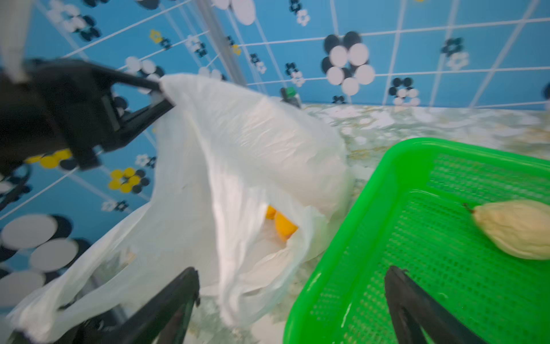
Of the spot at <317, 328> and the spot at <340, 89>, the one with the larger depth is the spot at <340, 89>.
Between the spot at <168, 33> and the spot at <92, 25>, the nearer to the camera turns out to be the spot at <92, 25>.
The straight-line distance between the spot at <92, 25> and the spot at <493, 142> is 37.1 inches.
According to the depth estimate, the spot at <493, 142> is 15.1 inches from the camera.
